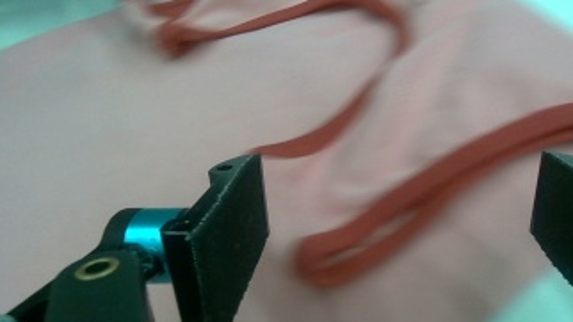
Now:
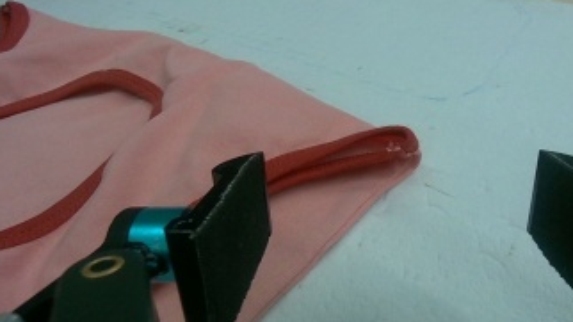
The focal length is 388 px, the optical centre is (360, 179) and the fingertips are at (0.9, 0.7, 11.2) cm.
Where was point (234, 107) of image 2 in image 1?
[501, 39]
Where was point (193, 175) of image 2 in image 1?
[464, 113]
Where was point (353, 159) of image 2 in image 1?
out of view
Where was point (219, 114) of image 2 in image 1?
[483, 47]
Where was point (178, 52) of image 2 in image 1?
out of view
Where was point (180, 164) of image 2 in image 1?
[444, 99]
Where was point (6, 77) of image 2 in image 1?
out of view
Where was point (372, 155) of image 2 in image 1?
out of view
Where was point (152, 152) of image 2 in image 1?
[417, 79]
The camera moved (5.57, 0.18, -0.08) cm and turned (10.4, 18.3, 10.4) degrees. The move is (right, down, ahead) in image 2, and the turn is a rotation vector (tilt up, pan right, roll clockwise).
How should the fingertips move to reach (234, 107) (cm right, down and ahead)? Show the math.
In image 1: (501, 39)
Lens distortion: small
Without the rotation = (501, 39) rotated by (-10.4, -18.3, -10.4) degrees = (350, 110)
Shift in x = 350 - 234 = 116 px
Pixels from centre = 350 - 360 = -10 px
Depth = (focal length · move right - pixels from centre · move ahead) / shift = (388 · 5.57 - (-10) · (-0.08)) / 116 = (2161.16 - 0.8) / 116 = 2160.36 / 116 = 18.6 cm
Right of the camera = (x - centre x) · depth / focal length = (234 - 360) · 18.6 / 388 = -6.0 cm
Down from the camera = (y - centre y) · depth / focal length = (107 - 179) · 18.6 / 388 = -3.5 cm
Offset = (right, down, depth) - fingertips = (-6.0, -3.5, 18.6) - (0.9, 0.7, 11.2) = (-6.9, -4.2, 7.4) cm
Between the fingers? no
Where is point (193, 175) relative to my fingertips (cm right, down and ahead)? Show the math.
In image 1: (464, 113)
Lens distortion: small
Without the rotation = (464, 113) rotated by (-10.4, -18.3, -10.4) degrees = (331, 179)
Shift in x = 331 - 193 = 138 px
Pixels from centre = 331 - 360 = -29 px
Depth = (focal length · move right - pixels from centre · move ahead) / shift = (388 · 5.57 - (-29) · (-0.08)) / 138 = (2161.16 - 2.32) / 138 = 2158.84 / 138 = 15.6 cm
Right of the camera = (x - centre x) · depth / focal length = (193 - 360) · 15.6 / 388 = -6.7 cm
Down from the camera = (y - centre y) · depth / focal length = (175 - 179) · 15.6 / 388 = -0.2 cm
Offset = (right, down, depth) - fingertips = (-6.7, -0.2, 15.6) - (0.9, 0.7, 11.2) = (-7.6, -0.9, 4.4) cm
Between the fingers? no
